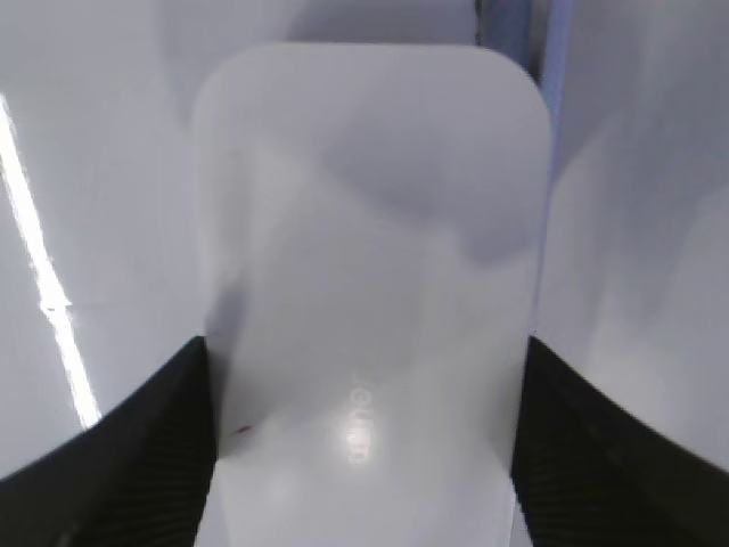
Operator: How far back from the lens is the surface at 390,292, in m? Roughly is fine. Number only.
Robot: 0.10
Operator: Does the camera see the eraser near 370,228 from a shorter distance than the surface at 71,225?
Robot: Yes
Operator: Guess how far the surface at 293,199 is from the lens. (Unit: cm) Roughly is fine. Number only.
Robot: 9
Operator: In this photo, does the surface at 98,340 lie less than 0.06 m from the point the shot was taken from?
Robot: No
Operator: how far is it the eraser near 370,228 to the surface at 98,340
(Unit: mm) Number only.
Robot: 92
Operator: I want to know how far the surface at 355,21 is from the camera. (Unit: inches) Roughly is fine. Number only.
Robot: 5
